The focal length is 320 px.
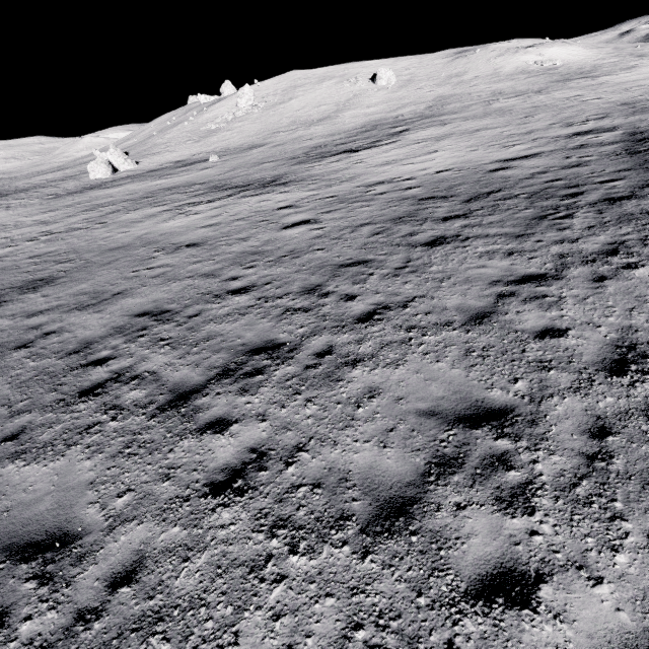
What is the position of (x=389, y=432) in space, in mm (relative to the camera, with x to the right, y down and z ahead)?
(912, 1505, 4523)

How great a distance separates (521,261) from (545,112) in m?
27.0

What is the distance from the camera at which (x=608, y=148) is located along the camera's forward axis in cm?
1476

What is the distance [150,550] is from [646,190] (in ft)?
49.7

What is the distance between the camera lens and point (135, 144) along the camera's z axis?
67125 millimetres

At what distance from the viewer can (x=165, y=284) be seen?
10578 mm

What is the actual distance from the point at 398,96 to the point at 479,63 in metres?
16.4

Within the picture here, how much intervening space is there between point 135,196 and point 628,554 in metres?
32.7

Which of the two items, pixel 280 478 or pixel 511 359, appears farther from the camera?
pixel 511 359

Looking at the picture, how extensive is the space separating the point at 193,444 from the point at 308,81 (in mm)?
70972

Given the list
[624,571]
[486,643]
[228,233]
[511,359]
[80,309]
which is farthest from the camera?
[228,233]

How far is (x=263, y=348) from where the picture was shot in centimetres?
670

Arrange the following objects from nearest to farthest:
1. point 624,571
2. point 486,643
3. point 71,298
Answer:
point 486,643 < point 624,571 < point 71,298

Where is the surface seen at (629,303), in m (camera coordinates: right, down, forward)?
(5.51, -0.38, 5.86)

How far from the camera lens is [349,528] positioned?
3.60 metres

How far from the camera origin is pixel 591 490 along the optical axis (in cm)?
349

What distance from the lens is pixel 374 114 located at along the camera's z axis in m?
41.8

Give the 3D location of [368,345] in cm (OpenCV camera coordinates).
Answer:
(84, 40, 619)

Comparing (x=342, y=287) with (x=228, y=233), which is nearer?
(x=342, y=287)

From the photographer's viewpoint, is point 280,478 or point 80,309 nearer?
point 280,478

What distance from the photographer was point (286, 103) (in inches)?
2108

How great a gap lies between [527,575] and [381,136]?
32748 mm

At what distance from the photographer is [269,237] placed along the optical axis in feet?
41.7
